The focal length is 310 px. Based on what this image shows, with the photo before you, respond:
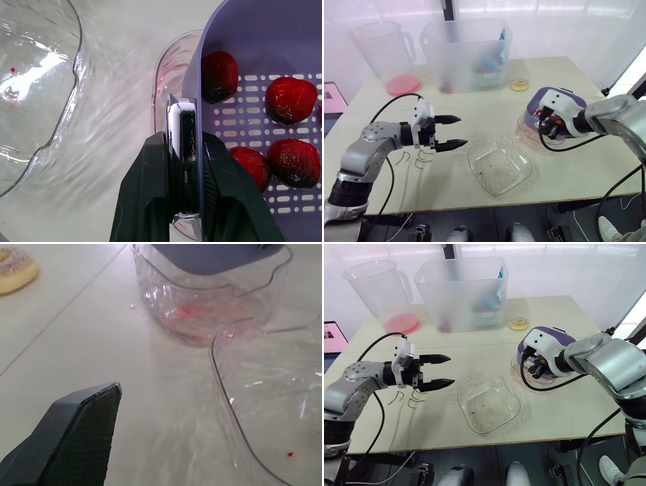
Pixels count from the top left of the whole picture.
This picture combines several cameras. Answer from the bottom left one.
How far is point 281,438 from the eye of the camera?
0.236 metres

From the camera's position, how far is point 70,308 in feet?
1.310

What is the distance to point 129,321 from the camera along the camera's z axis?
369mm

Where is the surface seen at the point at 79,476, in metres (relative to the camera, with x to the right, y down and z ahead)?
(-0.018, 0.025, 0.070)

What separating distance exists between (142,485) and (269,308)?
0.233 metres

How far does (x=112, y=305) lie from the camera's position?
39.6 centimetres

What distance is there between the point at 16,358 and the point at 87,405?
29.4 cm

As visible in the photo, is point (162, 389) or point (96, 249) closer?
point (162, 389)

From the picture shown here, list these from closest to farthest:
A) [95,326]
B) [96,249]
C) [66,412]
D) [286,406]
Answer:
[66,412] → [286,406] → [95,326] → [96,249]

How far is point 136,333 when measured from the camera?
0.351 m

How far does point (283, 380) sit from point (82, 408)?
0.803ft

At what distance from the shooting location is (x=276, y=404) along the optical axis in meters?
0.262

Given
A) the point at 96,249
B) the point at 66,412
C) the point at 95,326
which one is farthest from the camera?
the point at 96,249

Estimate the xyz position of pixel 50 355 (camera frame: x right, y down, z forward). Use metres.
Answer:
(-0.113, -0.010, 0.337)

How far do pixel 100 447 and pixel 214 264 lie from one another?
225mm

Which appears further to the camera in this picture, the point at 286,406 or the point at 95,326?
the point at 95,326

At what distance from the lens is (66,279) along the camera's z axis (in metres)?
0.453

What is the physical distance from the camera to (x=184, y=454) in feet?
0.773

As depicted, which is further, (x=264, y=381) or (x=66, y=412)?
(x=264, y=381)

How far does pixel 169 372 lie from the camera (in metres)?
0.301

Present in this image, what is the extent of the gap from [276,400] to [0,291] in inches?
14.79

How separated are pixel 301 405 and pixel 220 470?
96mm

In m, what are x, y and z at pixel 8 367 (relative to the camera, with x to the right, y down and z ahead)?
(-0.153, 0.002, 0.331)
